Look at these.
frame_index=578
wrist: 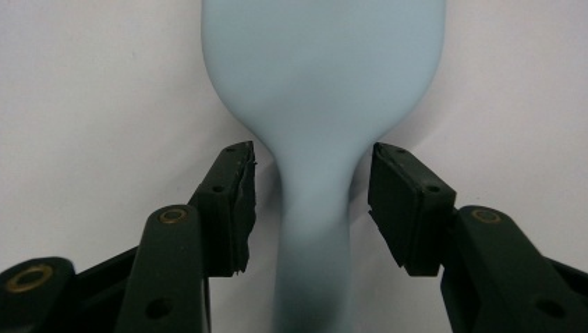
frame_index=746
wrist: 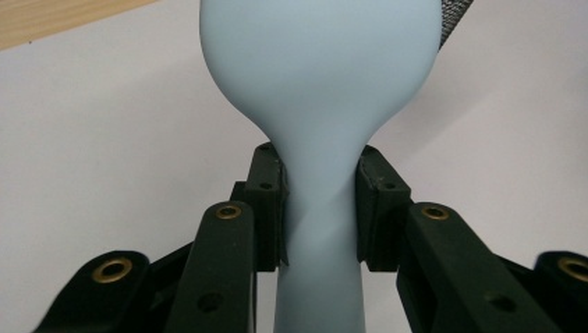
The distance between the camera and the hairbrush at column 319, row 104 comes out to 8.7 cm.
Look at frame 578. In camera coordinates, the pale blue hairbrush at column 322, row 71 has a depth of 7.7 cm.
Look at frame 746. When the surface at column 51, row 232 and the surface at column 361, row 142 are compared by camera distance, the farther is the surface at column 51, row 232.
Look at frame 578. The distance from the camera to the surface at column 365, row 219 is 11.6 cm.
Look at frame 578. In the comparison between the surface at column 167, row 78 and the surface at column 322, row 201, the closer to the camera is the surface at column 322, row 201.
